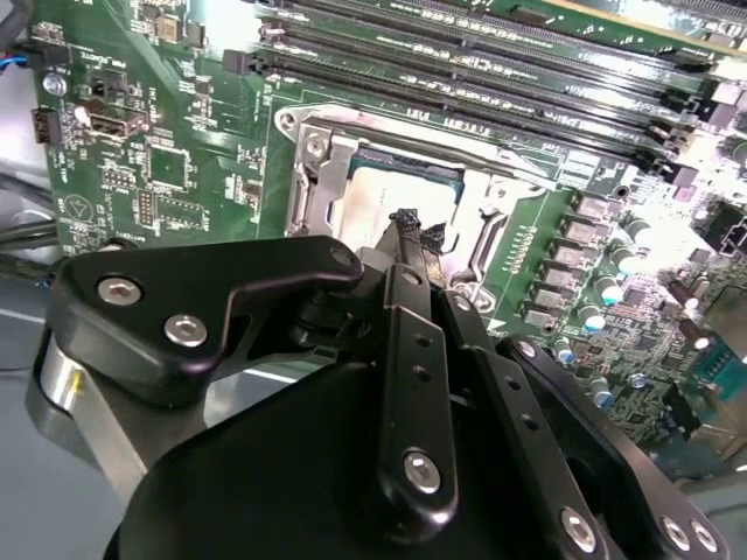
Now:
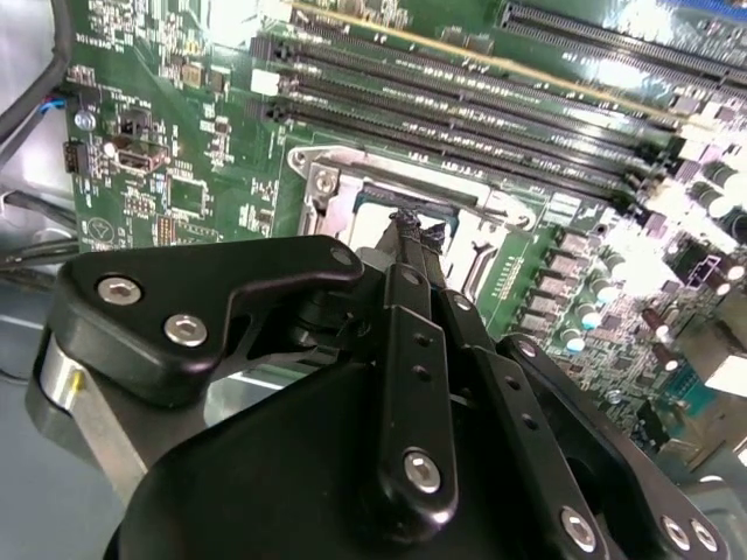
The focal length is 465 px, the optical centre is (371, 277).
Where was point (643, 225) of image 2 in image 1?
[671, 183]
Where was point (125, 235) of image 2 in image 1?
[104, 212]
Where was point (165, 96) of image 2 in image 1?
[139, 54]
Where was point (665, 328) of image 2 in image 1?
[695, 301]
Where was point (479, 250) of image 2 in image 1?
[487, 218]
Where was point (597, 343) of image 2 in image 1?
[618, 321]
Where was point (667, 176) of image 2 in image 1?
[697, 125]
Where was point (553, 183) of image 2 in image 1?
[569, 140]
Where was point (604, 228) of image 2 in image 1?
[625, 190]
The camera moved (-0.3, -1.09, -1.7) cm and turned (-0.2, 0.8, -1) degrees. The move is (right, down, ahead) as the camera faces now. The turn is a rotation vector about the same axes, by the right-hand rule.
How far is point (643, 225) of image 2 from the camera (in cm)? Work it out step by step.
In image 1: (671, 183)
Lens distortion: small
Without the rotation = (671, 183) rotated by (0.2, -0.8, 1) degrees = (664, 187)
Parallax in y = 187 - 225 = -38 px
Pixels from centre = 187 - 277 = -90 px
Depth = (focal length * move down - pixels from centre * move ahead) / parallax = (465 * (-1.09) - (-90) * (-1.7)) / (-38) = (-506.85 - 153) / (-38) = -659.85 / (-38) = 17.4 cm
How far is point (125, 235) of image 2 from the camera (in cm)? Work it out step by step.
In image 1: (104, 212)
Lens distortion: small
Without the rotation = (104, 212) rotated by (0.2, -0.8, 1) degrees = (96, 205)
Parallax in y = 205 - 235 = -30 px
Pixels from centre = 205 - 277 = -72 px
Depth = (focal length * move down - pixels from centre * move ahead) / parallax = (465 * (-1.09) - (-72) * (-1.7)) / (-30) = (-506.85 - 122.4) / (-30) = -629.25 / (-30) = 21.0 cm
